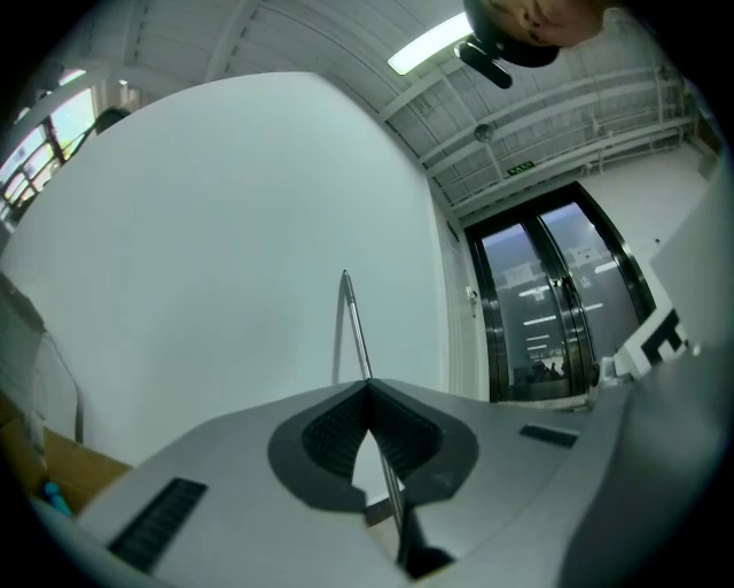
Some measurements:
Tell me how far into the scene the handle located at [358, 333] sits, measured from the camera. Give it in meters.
0.34 m
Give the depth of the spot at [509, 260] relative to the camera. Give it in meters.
1.91 m
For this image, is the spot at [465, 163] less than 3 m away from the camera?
yes
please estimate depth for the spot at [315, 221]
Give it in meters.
0.44 m
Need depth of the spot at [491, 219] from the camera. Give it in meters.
2.17 m
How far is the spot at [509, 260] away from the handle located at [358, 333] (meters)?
2.50 m
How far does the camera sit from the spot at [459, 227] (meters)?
2.21 m
